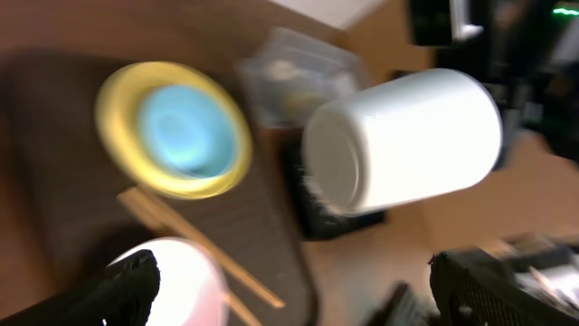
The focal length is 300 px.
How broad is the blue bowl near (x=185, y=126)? 0.112 metres
